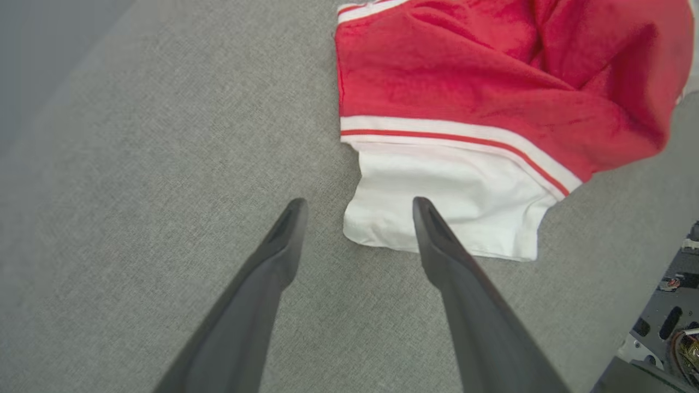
Prompt: What is the depth value of the garment at [464, 93]?
Response: Close to 16.6 cm.

Prompt: What's the distance from my viewpoint to point [428, 158]?
Response: About 16.0 cm.

Prompt: What's the distance from my viewpoint to point [518, 148]?
Response: I'd say 16.3 cm.

Prompt: Tell me the distance from the camera to point [326, 265].
Response: It's roughly 17.6 cm from the lens.

Prompt: Give the depth of point [484, 228] relative to the camera.
Response: Estimated at 17.7 cm.

Prompt: how far away is point [504, 262] from the camera in this shot
Response: Maybe 18.4 cm.

Prompt: how far is the garment at [464, 93] from point [326, 265] in real life
Response: That's roughly 14.1 cm.

Prompt: Length of the straight line joining point [484, 134] and point [428, 158]?
Response: Roughly 4.2 cm in a straight line.

